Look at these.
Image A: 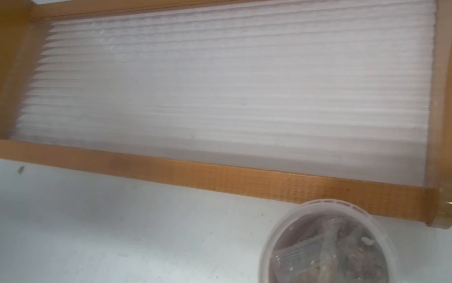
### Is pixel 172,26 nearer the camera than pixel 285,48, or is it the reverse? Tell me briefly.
Should be pixel 285,48.

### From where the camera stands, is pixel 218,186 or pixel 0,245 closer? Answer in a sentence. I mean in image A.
Pixel 218,186 is closer.

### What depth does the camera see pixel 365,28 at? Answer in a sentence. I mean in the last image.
The depth is 20.2 cm.

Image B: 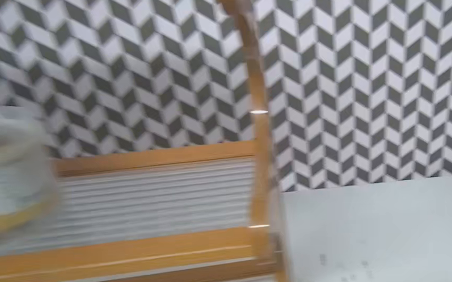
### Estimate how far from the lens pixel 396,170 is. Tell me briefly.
Maybe 55.5 cm.

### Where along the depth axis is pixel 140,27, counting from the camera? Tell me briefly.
Around 53.0 cm.

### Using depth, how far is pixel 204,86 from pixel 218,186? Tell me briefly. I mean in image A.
Around 10.5 cm.

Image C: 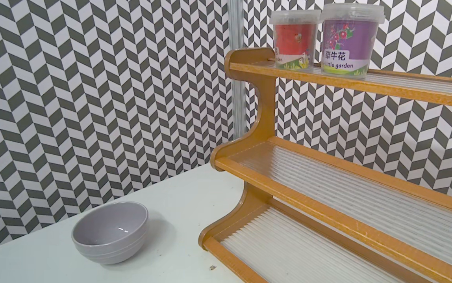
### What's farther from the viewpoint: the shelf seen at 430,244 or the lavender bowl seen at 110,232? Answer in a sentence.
The lavender bowl sits farther back.

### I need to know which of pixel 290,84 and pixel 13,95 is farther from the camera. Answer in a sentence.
Pixel 290,84 is deeper.

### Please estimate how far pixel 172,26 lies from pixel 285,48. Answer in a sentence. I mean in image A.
They're about 13.9 cm apart.

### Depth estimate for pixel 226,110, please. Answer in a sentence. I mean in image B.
It's 55.6 cm away.

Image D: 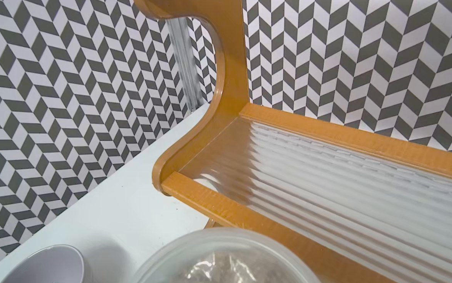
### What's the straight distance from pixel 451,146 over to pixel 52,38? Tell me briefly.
Around 63.4 cm, point to point.

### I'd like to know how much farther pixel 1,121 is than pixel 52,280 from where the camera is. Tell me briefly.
Estimated 8.4 cm.

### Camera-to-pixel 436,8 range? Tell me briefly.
Approximately 34.5 cm.

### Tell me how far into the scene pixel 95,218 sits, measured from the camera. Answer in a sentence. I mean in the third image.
Pixel 95,218 sits about 50.6 cm away.

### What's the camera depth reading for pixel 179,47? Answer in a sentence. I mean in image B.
I'd say 53.1 cm.

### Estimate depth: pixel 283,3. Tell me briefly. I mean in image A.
25.0 cm, roughly.

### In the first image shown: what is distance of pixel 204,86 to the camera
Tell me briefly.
Maybe 26.3 cm.

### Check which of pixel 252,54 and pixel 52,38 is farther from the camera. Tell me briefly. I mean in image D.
Looks like pixel 252,54.

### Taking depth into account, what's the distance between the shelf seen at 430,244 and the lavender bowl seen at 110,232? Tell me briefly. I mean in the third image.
Approximately 50.0 cm.

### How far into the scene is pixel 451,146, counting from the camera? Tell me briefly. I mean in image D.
40.0 cm from the camera.

